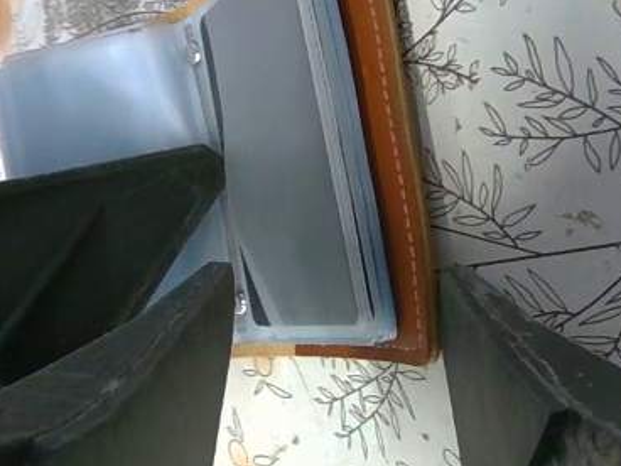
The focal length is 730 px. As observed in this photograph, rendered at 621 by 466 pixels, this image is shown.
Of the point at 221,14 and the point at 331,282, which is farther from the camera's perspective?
the point at 221,14

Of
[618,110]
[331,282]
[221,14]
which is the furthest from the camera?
[221,14]

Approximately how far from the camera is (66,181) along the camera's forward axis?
0.182 metres

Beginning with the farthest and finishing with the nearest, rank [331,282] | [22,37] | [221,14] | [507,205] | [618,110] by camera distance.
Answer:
[22,37] → [221,14] → [331,282] → [507,205] → [618,110]

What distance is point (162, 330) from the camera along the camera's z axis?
0.106 m

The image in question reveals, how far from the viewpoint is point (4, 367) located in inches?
6.80

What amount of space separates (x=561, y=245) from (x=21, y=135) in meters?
0.163

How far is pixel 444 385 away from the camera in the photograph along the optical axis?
15.9 centimetres

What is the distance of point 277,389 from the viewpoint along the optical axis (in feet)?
0.687

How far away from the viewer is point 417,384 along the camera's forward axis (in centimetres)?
16.6

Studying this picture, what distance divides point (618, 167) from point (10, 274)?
5.37 inches

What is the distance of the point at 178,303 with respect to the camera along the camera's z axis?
0.120 meters

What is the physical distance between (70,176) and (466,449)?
0.115 metres

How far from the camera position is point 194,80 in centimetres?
20.6

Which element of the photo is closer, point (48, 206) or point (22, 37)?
point (48, 206)

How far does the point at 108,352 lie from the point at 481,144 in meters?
0.081

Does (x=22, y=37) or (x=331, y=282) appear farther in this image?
(x=22, y=37)

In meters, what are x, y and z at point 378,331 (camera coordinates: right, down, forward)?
(0.015, 0.021, 0.160)

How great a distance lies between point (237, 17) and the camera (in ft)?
0.601

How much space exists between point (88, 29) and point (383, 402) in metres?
0.182

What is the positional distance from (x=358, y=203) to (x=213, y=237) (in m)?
0.061

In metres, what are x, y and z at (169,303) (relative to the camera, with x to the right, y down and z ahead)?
(-0.023, 0.011, 0.121)

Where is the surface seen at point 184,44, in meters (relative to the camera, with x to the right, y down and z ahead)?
(-0.036, -0.054, 0.207)
